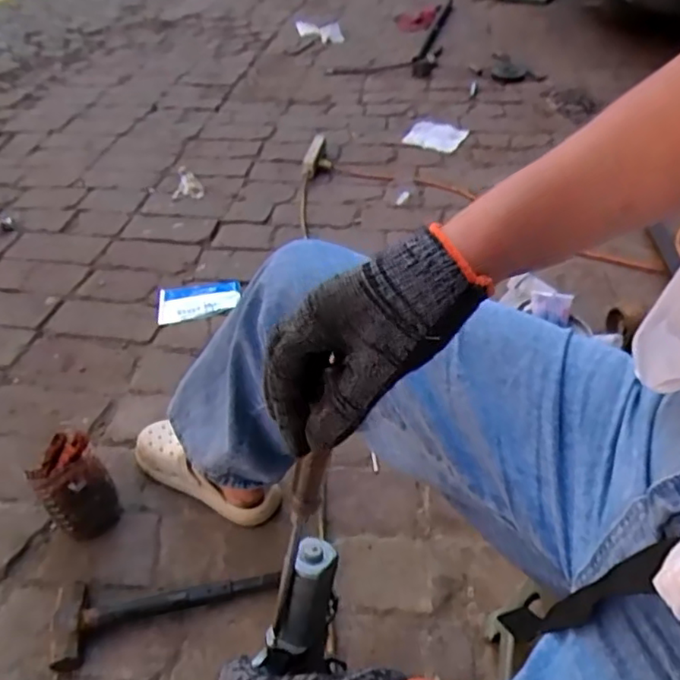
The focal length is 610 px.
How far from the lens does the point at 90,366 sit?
118.3cm

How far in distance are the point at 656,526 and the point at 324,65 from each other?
2414mm

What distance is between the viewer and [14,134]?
2.12m

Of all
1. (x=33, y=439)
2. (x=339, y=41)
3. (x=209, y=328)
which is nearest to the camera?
(x=33, y=439)

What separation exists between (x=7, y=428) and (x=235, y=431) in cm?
57.7

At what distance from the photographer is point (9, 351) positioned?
4.035 feet

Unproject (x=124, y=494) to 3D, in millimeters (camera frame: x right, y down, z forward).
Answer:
(-335, 240, 953)

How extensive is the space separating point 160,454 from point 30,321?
56.3 centimetres

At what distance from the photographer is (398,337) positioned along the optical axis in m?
0.31

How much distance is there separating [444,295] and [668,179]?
140 millimetres

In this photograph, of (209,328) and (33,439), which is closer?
(33,439)

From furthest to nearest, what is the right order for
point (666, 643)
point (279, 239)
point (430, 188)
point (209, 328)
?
point (430, 188), point (279, 239), point (209, 328), point (666, 643)

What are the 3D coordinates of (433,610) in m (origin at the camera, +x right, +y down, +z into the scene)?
(0.126, 0.362, 0.818)

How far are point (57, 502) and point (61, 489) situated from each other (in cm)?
2.7

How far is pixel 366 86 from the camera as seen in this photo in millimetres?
2227

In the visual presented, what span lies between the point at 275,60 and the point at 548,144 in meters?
1.27

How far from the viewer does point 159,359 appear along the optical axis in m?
1.19

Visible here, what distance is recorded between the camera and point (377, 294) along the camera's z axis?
30.9cm

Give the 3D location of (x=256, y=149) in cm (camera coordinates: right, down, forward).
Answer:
(-25.8, -59.0, 188.1)

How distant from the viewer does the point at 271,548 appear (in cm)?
89.8

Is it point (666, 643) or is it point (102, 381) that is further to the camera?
point (102, 381)

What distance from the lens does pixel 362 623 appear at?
809 mm

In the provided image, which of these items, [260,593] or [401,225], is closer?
[260,593]
